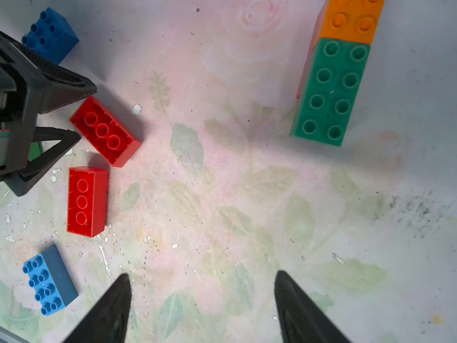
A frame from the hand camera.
Input: Which horizontal and vertical shift centers the end effector on the red lego brick seen at (104, 130)?
1: right: 9 cm and up: 2 cm 2: left: 9 cm and up: 2 cm
Output: 2
Input: Should you shift left or right to be lined up with the dark blue brick seen at (50, 34)?
1: right 2: left
Output: 2
Input: Fingertips: closer than 40 cm to the orange brick seen at (359, 0)?
1: Yes 2: No
Output: 1
Input: Does the green brick seen at (332, 93) appear on the right-hand side relative to the gripper?
1: No 2: Yes
Output: 2
Input: How far forward, along the gripper's axis, is the green brick seen at (332, 93) from the tips of the jaws?
1: 9 cm 2: 6 cm
Output: 1
